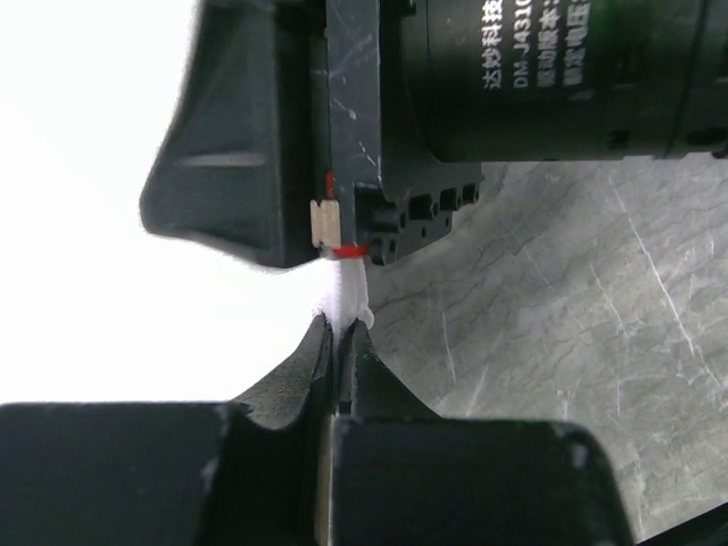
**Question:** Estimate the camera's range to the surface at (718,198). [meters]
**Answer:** 0.181

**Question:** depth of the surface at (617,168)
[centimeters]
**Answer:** 17.7

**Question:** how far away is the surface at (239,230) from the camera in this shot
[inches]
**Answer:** 4.5

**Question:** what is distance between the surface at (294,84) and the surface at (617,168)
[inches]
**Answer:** 5.7

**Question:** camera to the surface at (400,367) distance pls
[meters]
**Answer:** 0.189

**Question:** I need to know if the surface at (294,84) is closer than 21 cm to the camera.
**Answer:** yes

